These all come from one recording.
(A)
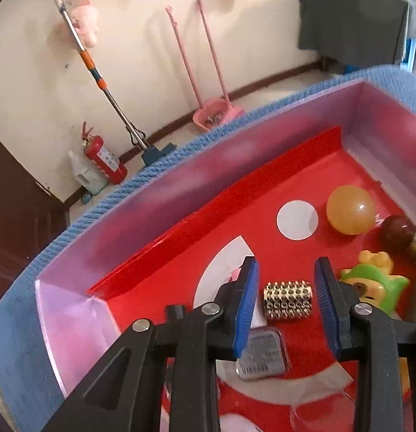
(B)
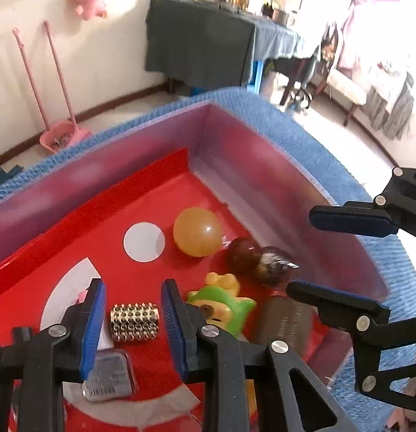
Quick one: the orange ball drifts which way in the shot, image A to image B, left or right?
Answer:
left
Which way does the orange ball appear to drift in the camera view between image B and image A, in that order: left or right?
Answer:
right
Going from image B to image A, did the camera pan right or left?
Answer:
left
